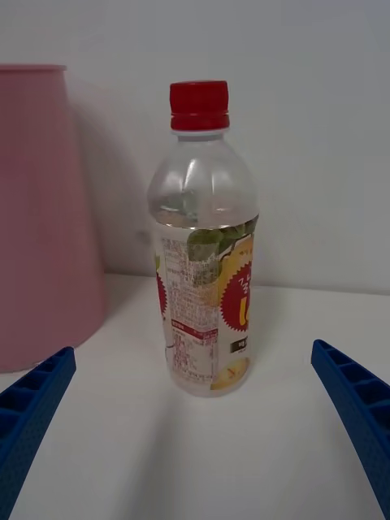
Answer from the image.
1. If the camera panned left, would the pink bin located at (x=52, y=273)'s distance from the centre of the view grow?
no
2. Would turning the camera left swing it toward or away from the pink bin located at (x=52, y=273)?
toward
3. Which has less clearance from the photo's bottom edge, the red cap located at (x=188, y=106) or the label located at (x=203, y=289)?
the label
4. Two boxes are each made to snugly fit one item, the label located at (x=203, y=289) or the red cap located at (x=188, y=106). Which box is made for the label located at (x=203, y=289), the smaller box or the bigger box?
the bigger box
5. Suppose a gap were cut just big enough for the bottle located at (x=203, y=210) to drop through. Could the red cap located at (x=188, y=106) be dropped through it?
yes
